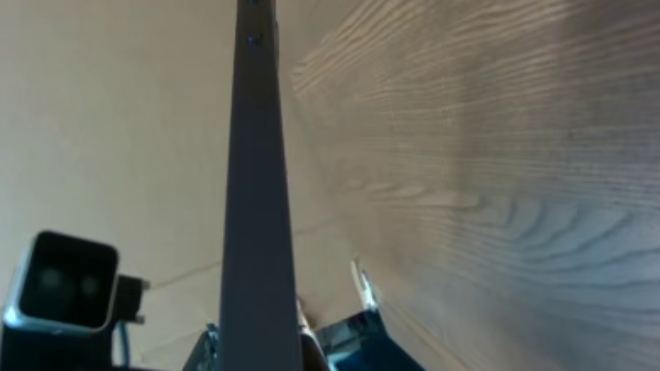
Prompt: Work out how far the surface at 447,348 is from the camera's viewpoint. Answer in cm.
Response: 60.0cm

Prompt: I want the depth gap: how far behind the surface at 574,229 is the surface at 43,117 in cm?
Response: 44.3cm

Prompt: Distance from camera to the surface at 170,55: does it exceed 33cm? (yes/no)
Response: yes

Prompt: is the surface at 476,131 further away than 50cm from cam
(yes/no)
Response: no

